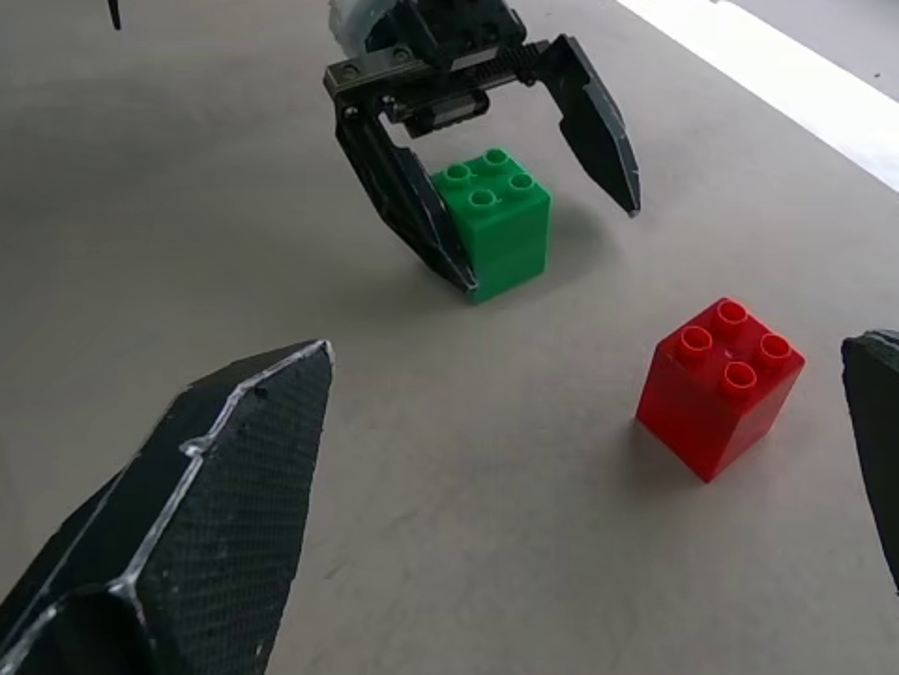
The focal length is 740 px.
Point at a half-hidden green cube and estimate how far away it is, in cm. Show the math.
Pixel: (497, 205)
Opposite edges: (480, 156), (521, 281)
Apparent span = sqrt((521 - 480)^2 + (281 - 156)^2) = 132 px
Real span ≈ 4.4 cm
Depth = focal length * real span / apparent span = 740 * 4.4 / 132 = 24.7 cm
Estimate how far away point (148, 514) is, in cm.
6.0
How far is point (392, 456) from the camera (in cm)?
21.0
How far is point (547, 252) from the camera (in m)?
0.27
